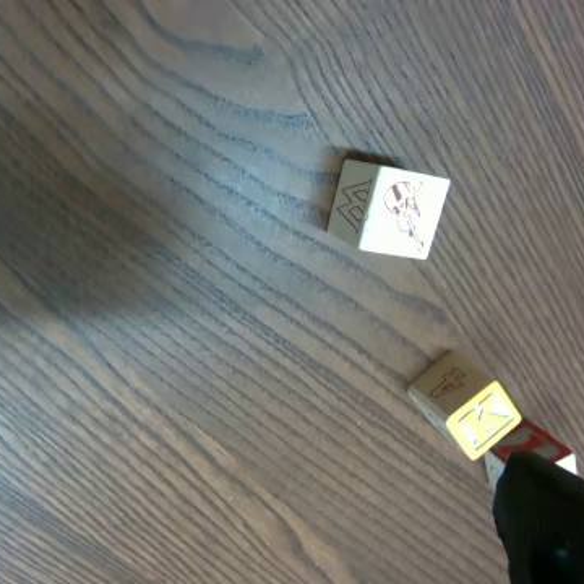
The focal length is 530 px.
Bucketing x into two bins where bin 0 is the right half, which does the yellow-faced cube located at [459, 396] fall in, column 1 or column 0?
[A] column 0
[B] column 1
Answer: [A]
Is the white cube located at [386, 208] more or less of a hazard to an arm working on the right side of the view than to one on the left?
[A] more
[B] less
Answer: [A]
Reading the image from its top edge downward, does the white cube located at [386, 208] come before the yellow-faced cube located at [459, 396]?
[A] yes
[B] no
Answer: [A]
